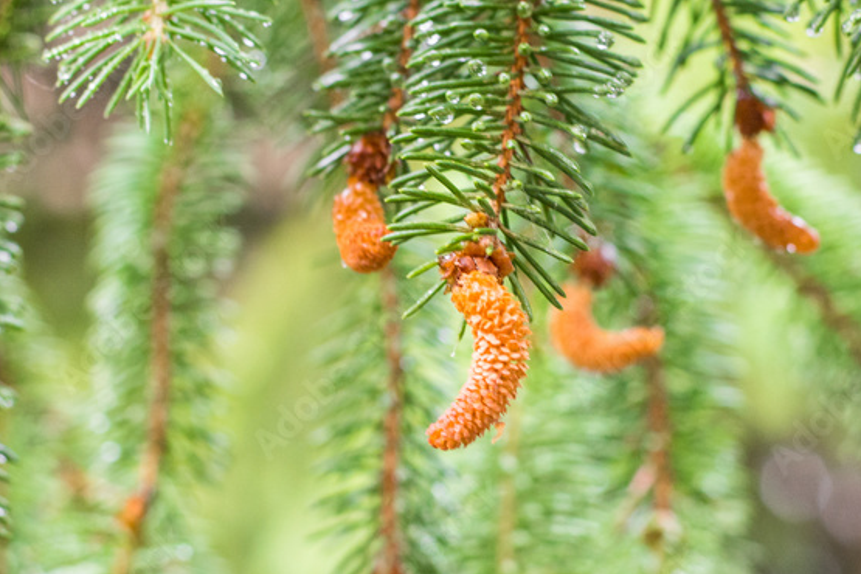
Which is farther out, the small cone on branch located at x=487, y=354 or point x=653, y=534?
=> Looks like point x=653, y=534.
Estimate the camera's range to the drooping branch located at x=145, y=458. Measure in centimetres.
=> Somewhere near 22.8 centimeters.
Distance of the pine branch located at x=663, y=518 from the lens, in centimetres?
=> Estimated at 21.3 centimeters.
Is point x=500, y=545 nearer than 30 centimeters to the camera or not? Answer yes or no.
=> yes
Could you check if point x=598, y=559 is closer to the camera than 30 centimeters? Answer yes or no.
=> yes
